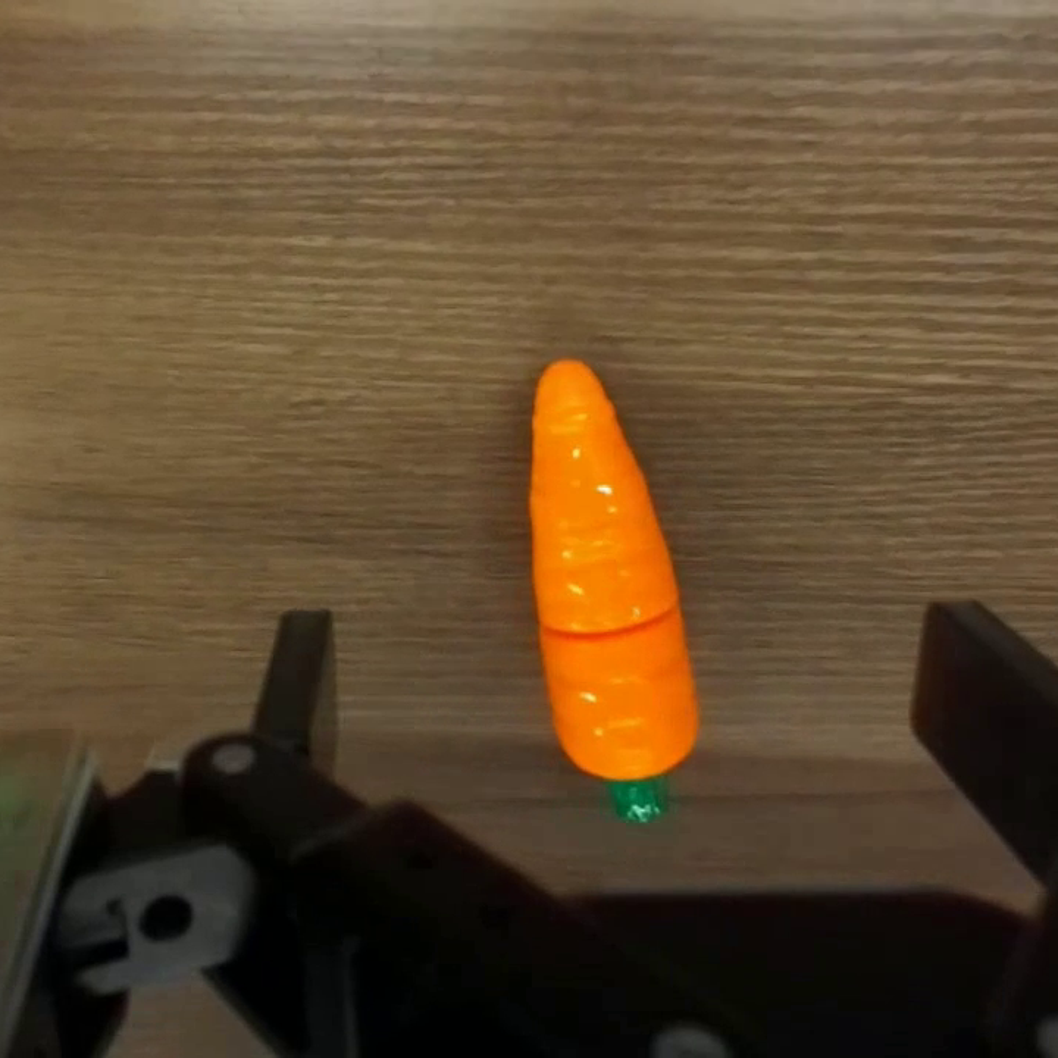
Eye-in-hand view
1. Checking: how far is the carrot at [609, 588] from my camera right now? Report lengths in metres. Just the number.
0.240
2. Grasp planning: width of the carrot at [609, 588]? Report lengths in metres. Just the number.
0.032
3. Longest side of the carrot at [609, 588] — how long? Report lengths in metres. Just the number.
0.099
